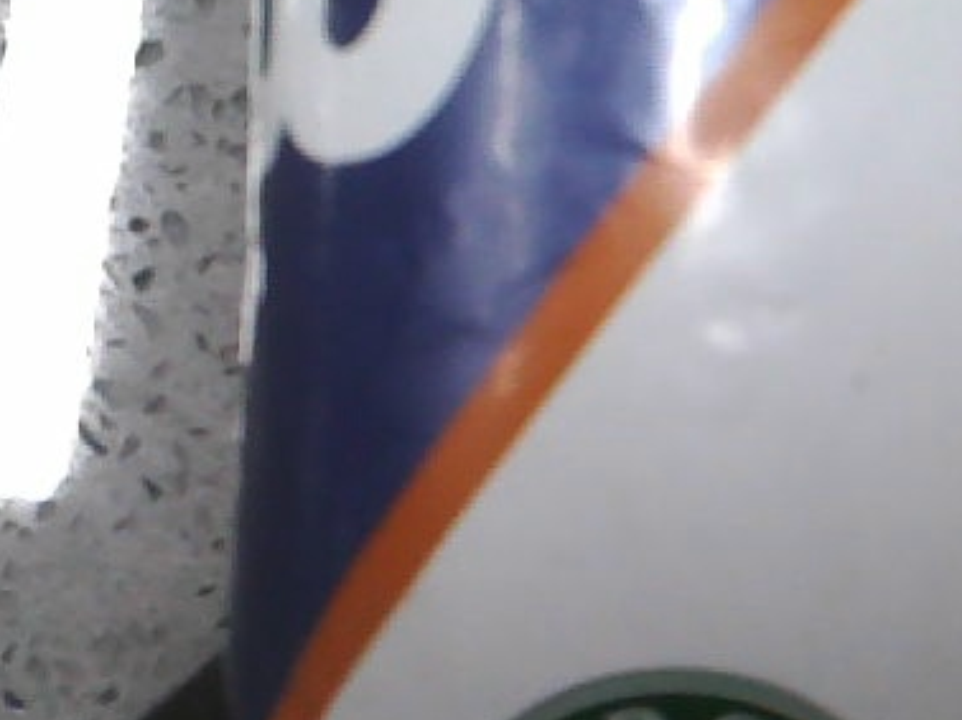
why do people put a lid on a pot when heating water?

It traps heat and steam, so the water boils faster.

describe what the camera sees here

A blurry close-up of a glossy blue, orange and white package, with a speckled grey surface and a bright glare to its left.

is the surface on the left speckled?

Yes, it's light grey with dark specks.

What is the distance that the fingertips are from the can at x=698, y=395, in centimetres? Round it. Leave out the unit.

6

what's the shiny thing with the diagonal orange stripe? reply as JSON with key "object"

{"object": "glossy product package"}

